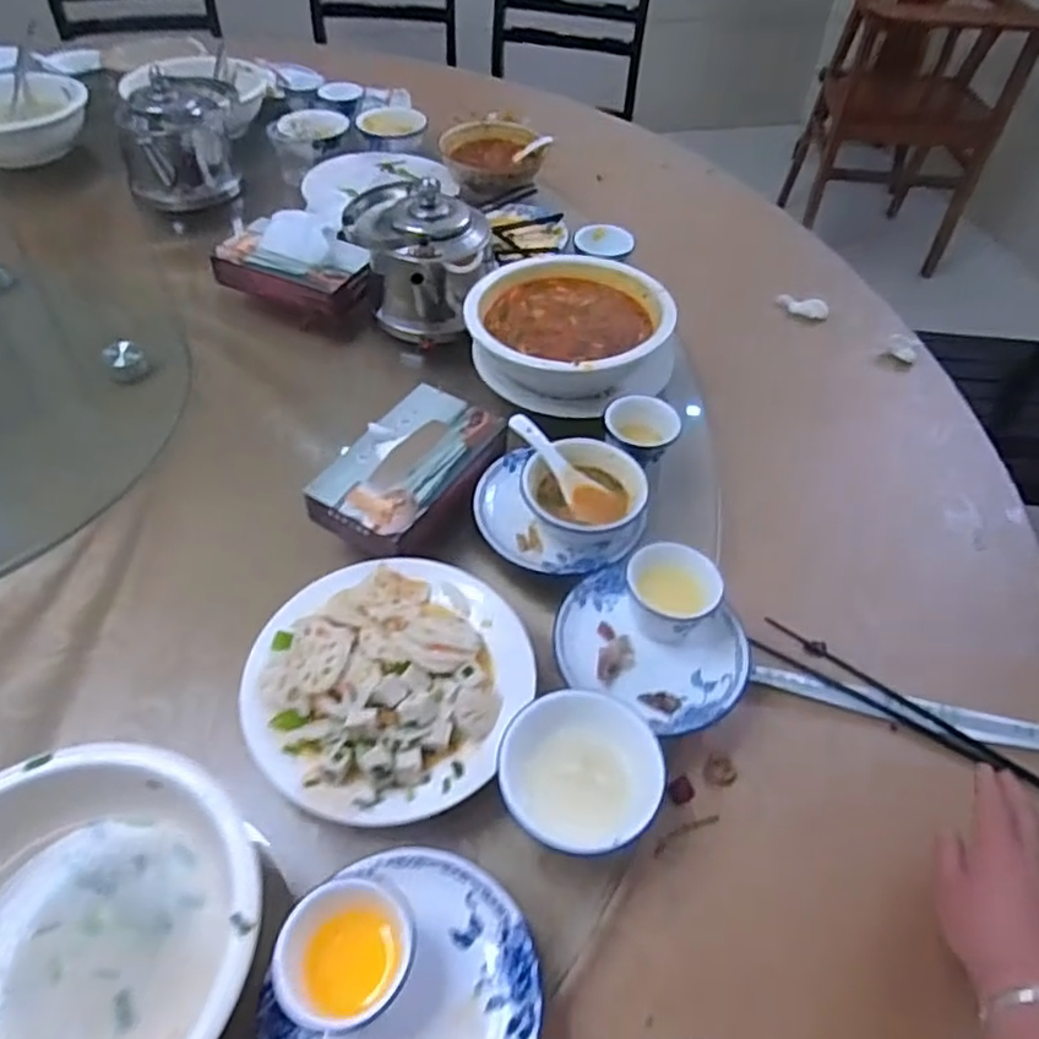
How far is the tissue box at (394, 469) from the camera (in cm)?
71.0
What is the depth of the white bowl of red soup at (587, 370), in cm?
82.4
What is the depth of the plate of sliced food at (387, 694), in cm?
57.6
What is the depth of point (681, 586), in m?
0.587
